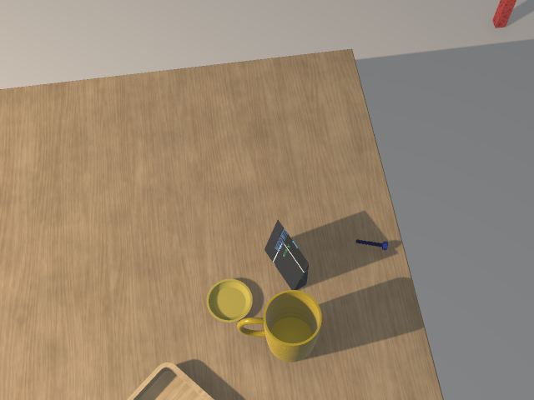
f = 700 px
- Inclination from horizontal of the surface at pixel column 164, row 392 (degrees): 0 deg
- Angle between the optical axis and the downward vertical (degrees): 29 deg
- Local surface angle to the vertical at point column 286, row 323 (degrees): 90 deg
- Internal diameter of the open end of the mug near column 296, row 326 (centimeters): 8.2cm
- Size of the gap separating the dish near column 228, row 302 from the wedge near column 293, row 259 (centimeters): 6.3cm
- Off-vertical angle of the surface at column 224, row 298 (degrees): 90 deg
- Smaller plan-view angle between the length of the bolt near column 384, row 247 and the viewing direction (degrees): 79 deg
